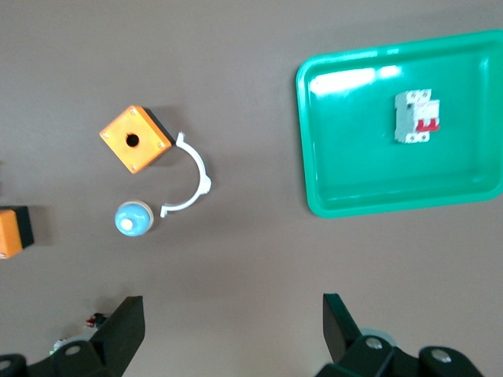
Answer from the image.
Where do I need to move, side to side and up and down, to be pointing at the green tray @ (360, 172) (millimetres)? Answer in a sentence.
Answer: 201 mm right and 47 mm up should do it.
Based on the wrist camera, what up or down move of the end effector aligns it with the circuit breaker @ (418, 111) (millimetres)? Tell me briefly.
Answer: Looks like 140 mm up.
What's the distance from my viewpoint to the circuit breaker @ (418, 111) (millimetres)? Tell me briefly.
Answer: Depth: 442 mm.
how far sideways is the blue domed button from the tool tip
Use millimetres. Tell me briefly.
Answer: 191 mm left.
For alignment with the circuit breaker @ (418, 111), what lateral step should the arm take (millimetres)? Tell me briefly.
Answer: Should be 255 mm right.
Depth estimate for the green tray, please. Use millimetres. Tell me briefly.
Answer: About 529 mm.
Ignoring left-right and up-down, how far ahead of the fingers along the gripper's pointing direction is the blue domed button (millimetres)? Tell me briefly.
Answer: Estimated 360 mm.
